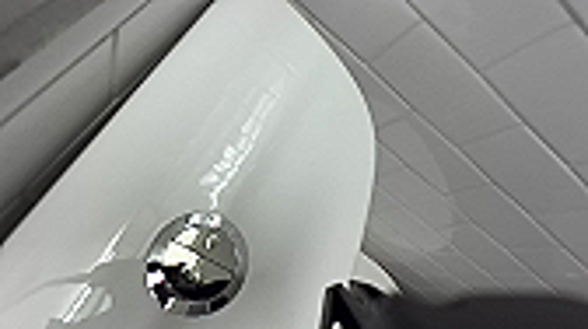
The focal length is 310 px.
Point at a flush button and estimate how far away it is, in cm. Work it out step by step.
Position in the image: (197, 253)
Endpoints: (148, 264), (246, 264)
Size in pixels = 246 - 148 = 98 px
Actual size: about 5.7 cm
Depth = focal length * actual size / size in pixels = 310 * 5.7 / 98 = 18.0 cm
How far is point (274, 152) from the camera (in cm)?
23.8
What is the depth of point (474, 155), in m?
0.373
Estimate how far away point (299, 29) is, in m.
0.288
